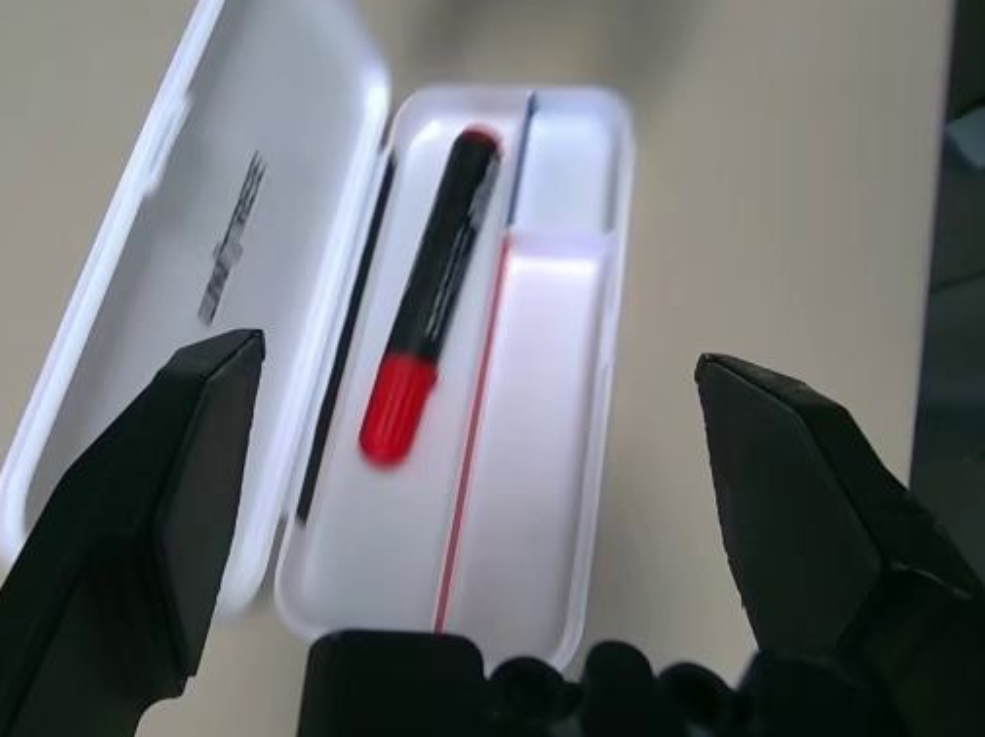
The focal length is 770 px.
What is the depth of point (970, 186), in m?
1.04
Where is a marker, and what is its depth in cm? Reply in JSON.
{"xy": [424, 316], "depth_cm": 24.5}
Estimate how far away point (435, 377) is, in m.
0.24
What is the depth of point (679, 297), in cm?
24.2
